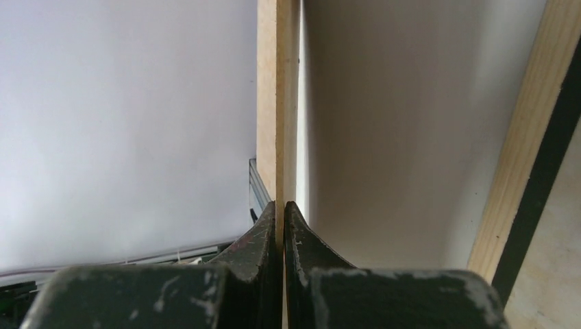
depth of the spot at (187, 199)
78.6 centimetres

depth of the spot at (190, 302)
3.0 centimetres

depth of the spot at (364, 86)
21.7 centimetres

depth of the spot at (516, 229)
14.5 centimetres

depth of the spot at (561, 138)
12.6 centimetres

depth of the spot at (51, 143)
61.0 centimetres

